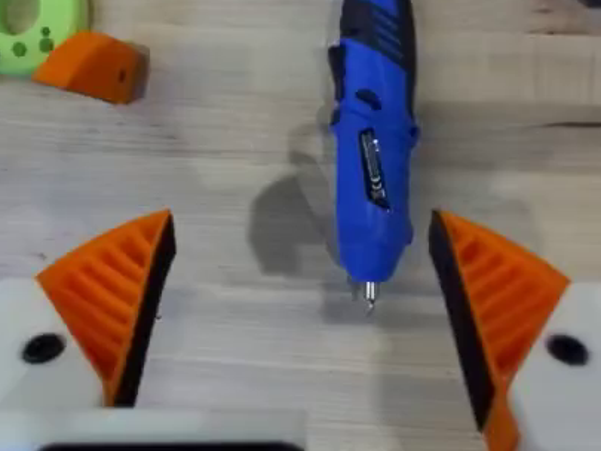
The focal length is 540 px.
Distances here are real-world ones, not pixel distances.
Q: How far does the spot at (74, 42) sit from the spot at (462, 100)? Round it.
A: 25 cm.
Q: distance camera the spot at (377, 384)
Round it.
A: 39 cm.
Q: The spot at (152, 95) is how far from the camera? Round it.
A: 37 cm.
Q: Camera distance of the spot at (557, 122)? Round it.
A: 36 cm.
Q: What distance separates the spot at (462, 100) from the camera? Round it.
A: 36 cm.
Q: Find the distance between the spot at (74, 42) and the camera. Round it.
A: 31 cm.
Q: What's the as-the-crow-flies distance from the spot at (377, 384) to the spot at (537, 88)? Round it.
A: 23 cm.
Q: how about the spot at (537, 88), is it farther than 20 cm from the camera
A: Yes.
